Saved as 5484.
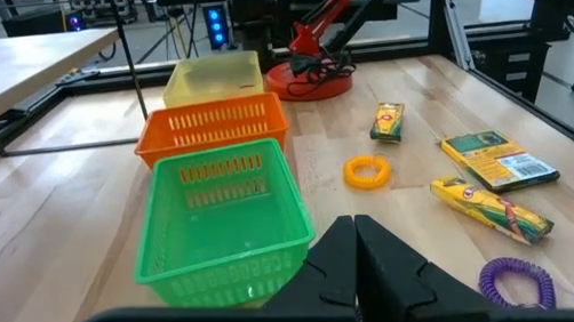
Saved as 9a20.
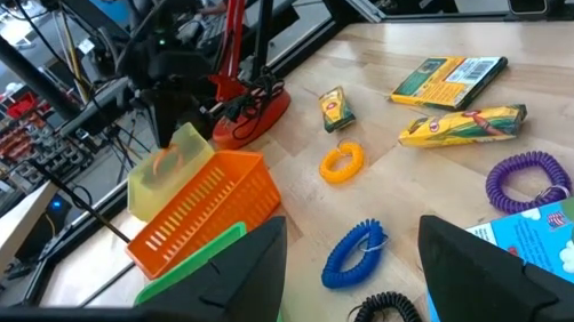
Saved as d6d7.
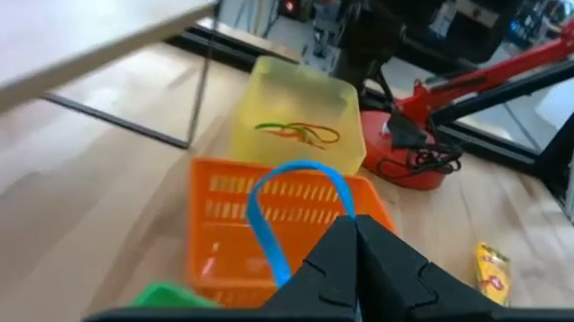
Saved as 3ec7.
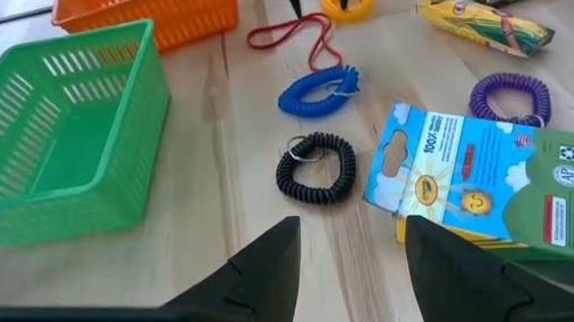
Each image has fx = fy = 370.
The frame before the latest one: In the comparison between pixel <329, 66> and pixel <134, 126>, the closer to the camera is pixel <134, 126>.
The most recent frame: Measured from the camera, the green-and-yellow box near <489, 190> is 167 mm away.
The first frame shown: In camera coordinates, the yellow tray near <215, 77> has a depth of 644 mm.
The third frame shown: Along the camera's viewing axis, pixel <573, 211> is 495 mm out.
